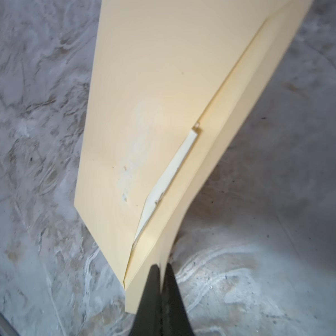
- The spot at pixel (192, 318) is how far from the paper near (151, 87)? (Unit: cm)
- About 17.6 cm.
- What is the depth separation between the spot at pixel (101, 150) and the spot at pixel (17, 305), the farther of the two? (Unit: cm)
- About 8.5 cm.
- Estimate the camera's range to the spot at pixel (239, 289). (Unit: cm)
- About 14.0 cm.
- In this picture, how far from the camera is the paper near (151, 87)? (Unit: cm)
- About 14.6 cm.
- Camera-to-spot at pixel (192, 318) range? (Unit: cm)
- About 15.5 cm.
- Using depth, how far is the spot at pixel (101, 150) from the spot at pixel (239, 289)? (Unit: cm)
- About 16.9 cm.
- depth of the spot at pixel (99, 40)
(Unit: cm)
- About 21.0 cm.
